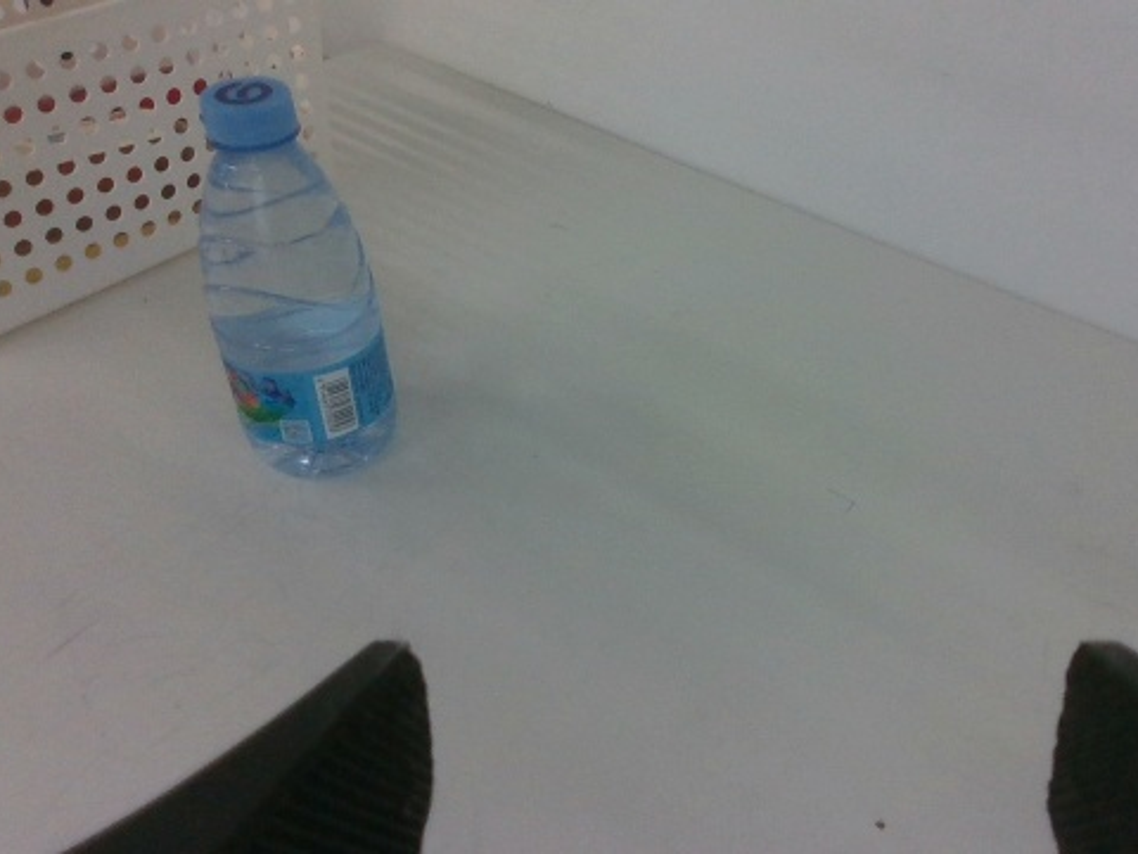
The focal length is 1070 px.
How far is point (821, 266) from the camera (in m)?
0.62
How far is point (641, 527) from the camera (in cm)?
45.8
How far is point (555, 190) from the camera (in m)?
0.67
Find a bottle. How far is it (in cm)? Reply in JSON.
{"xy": [297, 285], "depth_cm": 40.6}
